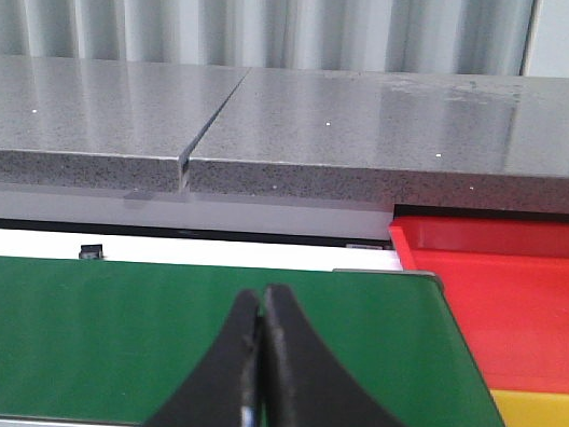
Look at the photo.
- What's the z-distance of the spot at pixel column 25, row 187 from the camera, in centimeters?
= 56
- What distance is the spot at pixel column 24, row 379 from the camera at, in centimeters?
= 28
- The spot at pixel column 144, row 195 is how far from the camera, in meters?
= 0.56
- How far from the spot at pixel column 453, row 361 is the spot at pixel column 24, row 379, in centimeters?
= 23
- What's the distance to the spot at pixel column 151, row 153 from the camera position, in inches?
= 21
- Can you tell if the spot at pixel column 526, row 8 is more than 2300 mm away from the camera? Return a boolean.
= False
